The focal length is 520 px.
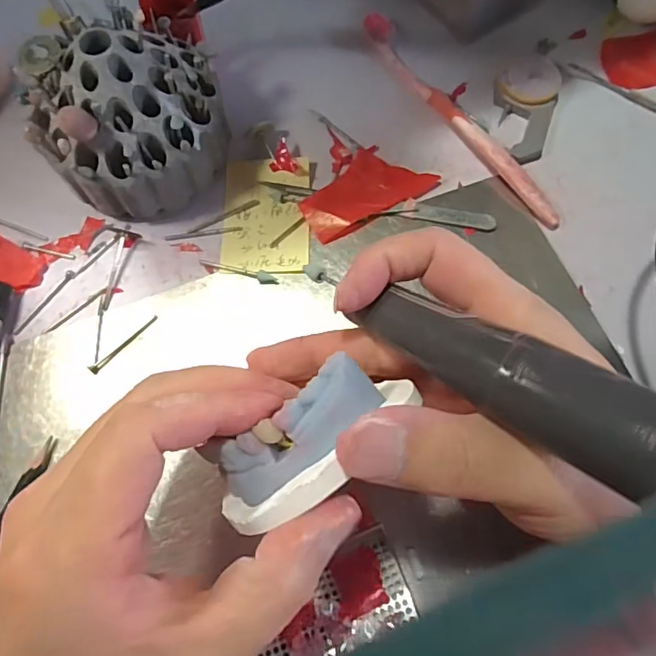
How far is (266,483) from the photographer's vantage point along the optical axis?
6.48 inches

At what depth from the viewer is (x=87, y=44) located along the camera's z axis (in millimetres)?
236

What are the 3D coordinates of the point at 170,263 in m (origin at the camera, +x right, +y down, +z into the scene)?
(-0.091, -0.038, 0.296)

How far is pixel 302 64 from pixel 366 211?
122 mm

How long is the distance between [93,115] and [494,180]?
229mm

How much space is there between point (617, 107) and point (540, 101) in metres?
0.05

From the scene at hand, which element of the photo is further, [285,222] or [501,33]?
[501,33]

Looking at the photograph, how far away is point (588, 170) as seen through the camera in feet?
1.05

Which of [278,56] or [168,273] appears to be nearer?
[168,273]

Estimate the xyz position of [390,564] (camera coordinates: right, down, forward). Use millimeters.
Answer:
(28, 106, 250)

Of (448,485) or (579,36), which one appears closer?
(448,485)

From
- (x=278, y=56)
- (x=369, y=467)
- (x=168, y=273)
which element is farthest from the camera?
(x=278, y=56)

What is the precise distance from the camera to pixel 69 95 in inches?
9.49

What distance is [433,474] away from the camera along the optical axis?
14.8 cm

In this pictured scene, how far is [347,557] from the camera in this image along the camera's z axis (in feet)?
0.82

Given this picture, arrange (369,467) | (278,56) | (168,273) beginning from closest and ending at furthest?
(369,467)
(168,273)
(278,56)

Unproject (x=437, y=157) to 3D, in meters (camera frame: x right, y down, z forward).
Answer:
(0.068, -0.107, 0.320)

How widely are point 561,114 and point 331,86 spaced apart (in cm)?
15.0

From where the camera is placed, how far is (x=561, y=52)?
0.34 m

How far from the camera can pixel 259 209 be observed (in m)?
0.31

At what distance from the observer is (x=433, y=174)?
31.2 cm

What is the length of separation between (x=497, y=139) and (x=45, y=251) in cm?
28.3

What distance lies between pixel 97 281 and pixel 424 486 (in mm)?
225
